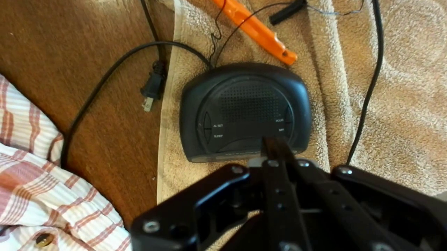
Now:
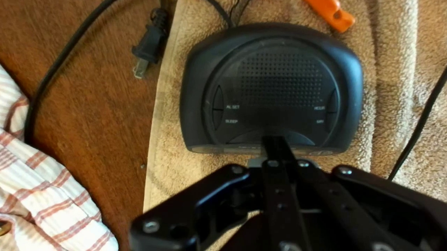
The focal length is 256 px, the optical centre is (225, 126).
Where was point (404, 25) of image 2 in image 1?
[332, 56]
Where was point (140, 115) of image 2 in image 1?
[149, 139]
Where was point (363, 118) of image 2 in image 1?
[316, 124]
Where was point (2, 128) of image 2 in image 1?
[45, 159]
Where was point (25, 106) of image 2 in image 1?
[61, 141]
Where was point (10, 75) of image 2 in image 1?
[49, 118]
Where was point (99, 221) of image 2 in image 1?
[122, 226]
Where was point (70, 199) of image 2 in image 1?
[98, 210]
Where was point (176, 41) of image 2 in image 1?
[173, 81]
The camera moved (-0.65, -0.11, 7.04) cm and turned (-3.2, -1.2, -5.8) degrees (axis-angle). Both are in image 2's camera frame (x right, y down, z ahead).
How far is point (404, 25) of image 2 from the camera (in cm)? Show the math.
Match in image 1: (332, 56)
Lens distortion: small
With the camera's turn undone = (332, 56) rotated by (3.2, 1.2, 5.8) degrees = (348, 51)
Disparity in x = 348 - 404 = -56 px
Pixels from centre = 348 - 225 = 123 px
Depth = (focal length * move right - pixels from centre * move ahead) / disparity = (256 * (-0.65) - 123 * 7.04) / (-56) = (-166.4 - 865.92) / (-56) = -1032.32 / (-56) = 18.4 cm
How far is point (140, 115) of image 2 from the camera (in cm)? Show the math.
Match in image 1: (149, 139)
Lens distortion: small
With the camera's turn undone = (149, 139) rotated by (3.2, 1.2, 5.8) degrees = (155, 117)
Disparity in x = 155 - 140 = 15 px
Pixels from centre = 155 - 225 = -70 px
Depth = (focal length * move right - pixels from centre * move ahead) / disparity = (256 * (-0.65) - (-70) * 7.04) / 15 = (-166.4 - (-492.8)) / 15 = 326.4 / 15 = 21.8 cm
